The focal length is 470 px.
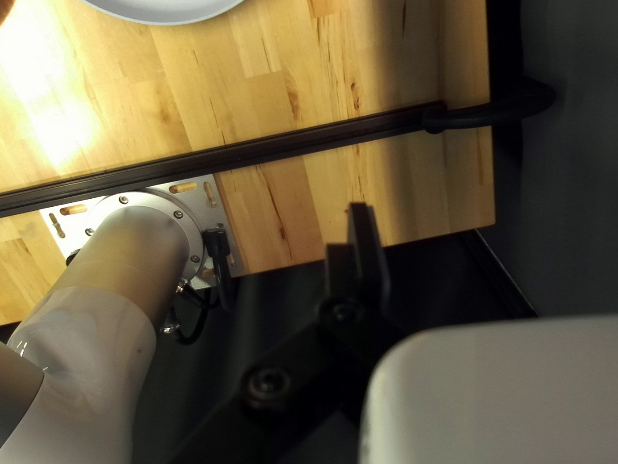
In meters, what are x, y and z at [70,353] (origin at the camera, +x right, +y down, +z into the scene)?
(-0.159, 0.081, 0.317)

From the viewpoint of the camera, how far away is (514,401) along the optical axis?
0.216ft

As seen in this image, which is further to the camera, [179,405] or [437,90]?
[179,405]

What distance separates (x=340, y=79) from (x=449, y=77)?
10.3cm

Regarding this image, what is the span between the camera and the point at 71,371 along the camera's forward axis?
0.293 meters

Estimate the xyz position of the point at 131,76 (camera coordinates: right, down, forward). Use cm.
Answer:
(-16.4, -14.4, 43.8)

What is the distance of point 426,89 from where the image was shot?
17.69 inches

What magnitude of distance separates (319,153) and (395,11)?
146 millimetres

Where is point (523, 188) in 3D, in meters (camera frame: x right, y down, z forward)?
(0.269, -0.055, 0.593)

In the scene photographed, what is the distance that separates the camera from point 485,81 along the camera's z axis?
0.447 meters

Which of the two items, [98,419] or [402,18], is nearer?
[98,419]

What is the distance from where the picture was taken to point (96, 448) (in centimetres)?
27.3

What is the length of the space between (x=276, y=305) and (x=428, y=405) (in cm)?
73.0

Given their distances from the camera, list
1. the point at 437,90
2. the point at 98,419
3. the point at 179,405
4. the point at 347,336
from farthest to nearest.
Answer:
the point at 179,405, the point at 437,90, the point at 98,419, the point at 347,336

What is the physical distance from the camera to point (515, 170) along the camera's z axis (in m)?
0.597

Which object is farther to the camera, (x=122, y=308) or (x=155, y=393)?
(x=155, y=393)

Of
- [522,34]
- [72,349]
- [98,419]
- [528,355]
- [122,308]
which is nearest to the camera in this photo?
[528,355]

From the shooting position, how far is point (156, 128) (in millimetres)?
461

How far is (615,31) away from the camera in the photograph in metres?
0.367

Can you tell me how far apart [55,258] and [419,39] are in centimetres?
44.4

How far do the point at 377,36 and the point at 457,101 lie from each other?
3.94 inches

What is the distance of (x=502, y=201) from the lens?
66.1cm

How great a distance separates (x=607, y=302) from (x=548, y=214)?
12.2 centimetres
